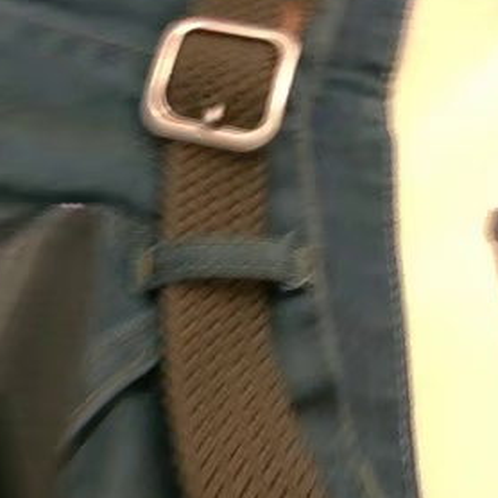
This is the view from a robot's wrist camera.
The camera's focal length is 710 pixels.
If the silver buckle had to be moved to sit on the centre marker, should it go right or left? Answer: right
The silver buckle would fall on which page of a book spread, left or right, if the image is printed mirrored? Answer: right
